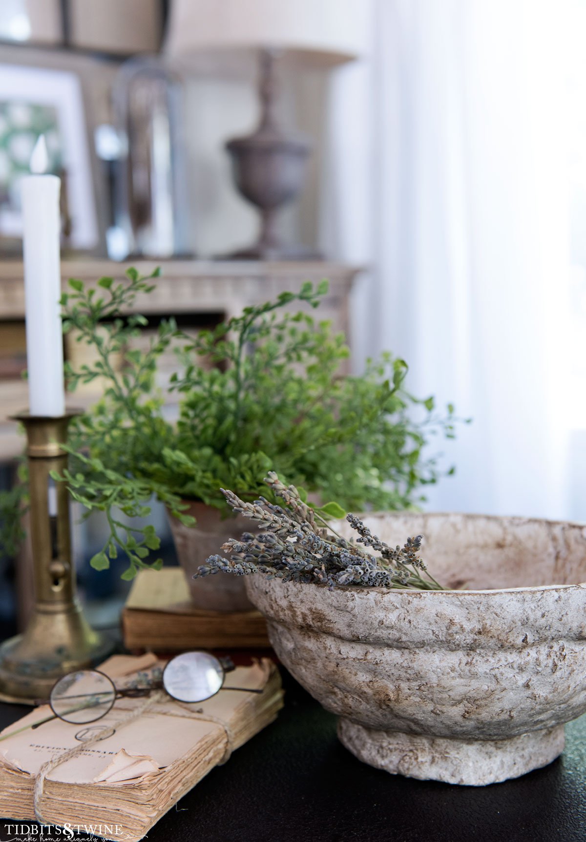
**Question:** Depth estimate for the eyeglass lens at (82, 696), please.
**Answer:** Maybe 0.756 meters.

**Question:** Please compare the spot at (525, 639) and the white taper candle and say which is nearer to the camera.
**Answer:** That would be the spot at (525, 639).

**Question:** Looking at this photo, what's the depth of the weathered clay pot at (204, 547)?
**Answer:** That's 0.825 meters.

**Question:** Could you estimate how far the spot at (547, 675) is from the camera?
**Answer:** Around 0.665 meters.

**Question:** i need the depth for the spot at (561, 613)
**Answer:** It's roughly 0.655 meters from the lens.

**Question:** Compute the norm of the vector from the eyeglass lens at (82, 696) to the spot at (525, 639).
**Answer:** Estimated: 0.265 meters.

